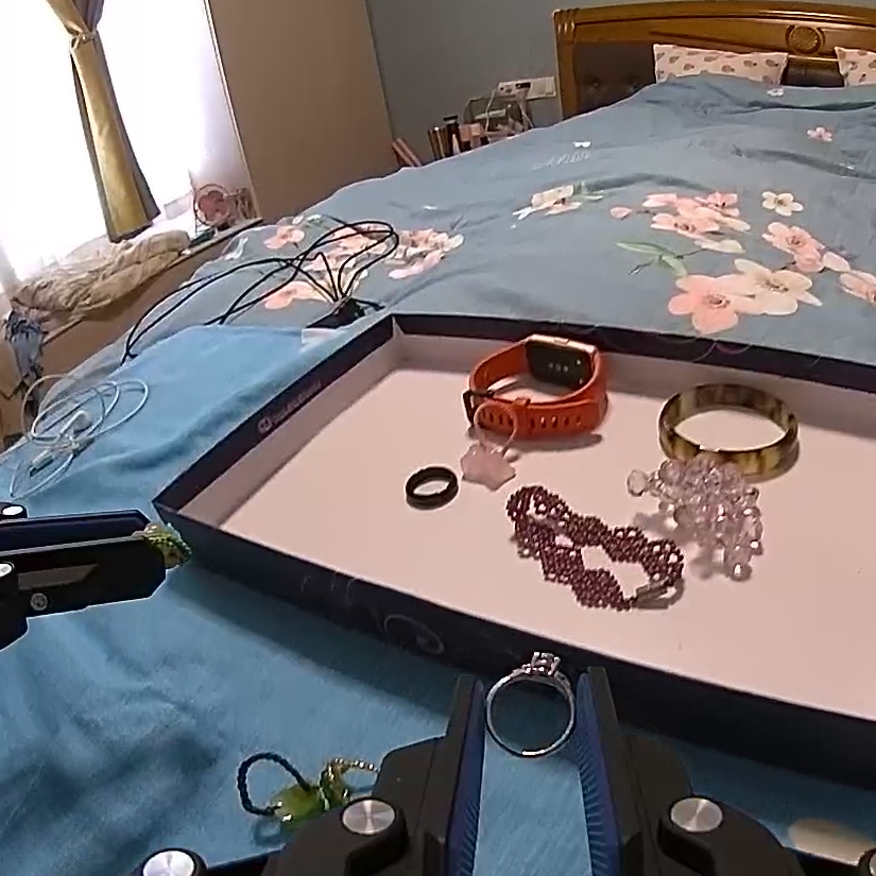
Which sits closer to the camera, the orange watch or the blue blanket @ (5, 822), in this frame?
a: the blue blanket
b: the orange watch
a: the blue blanket

Before the grasp: does the orange watch fit within a 2 inches grip aperture?
a: No
b: Yes
a: No

Give the 3D distance separating the blue blanket @ (5, 822) and the orange watch @ (554, 362).
a: 4 inches
b: 13 inches
c: 7 inches
d: 3 inches
b: 13 inches

Estimate depth: the box.
a: 11 inches
b: 7 inches
b: 7 inches

